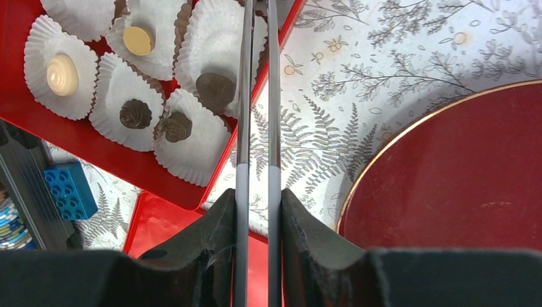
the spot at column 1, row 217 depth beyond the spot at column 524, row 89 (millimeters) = 55
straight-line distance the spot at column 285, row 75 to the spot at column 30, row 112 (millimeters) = 233
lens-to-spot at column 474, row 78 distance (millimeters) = 259
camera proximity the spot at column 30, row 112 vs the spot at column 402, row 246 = spot at column 30, row 112
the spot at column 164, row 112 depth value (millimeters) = 281
